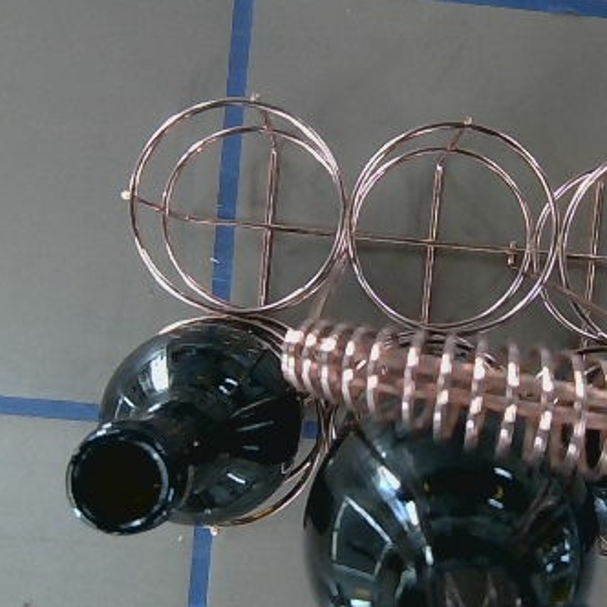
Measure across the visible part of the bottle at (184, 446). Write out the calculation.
Physical span ≈ 6.8 cm
Edges: (171, 328), (193, 521)
Apparent span = √((193 − 171)² + (521 − 328)²) = 194 px
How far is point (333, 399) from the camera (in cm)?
14.2
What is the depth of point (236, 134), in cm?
44.7
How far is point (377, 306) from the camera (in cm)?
44.3
